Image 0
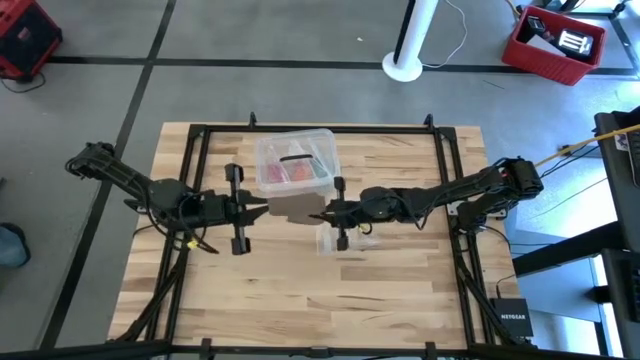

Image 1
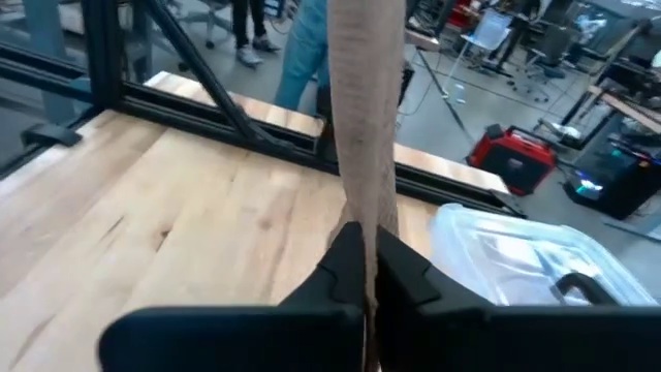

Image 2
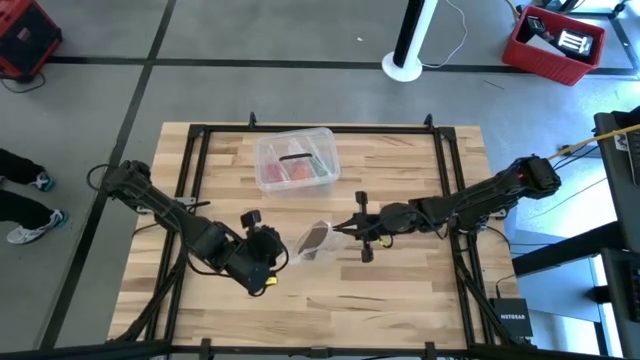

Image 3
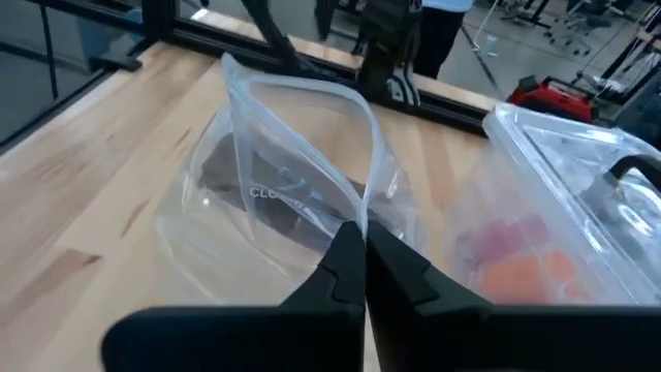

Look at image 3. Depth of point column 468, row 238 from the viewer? The depth is 36 cm.
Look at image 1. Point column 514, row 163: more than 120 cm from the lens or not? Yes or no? Yes.
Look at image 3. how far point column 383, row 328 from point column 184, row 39 Straight line: 59 cm.
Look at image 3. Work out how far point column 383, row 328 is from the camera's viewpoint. I'd say 8 cm.
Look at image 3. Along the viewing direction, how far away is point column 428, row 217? Maybe 40 cm.
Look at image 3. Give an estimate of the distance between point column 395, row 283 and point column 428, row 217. It's about 35 cm.
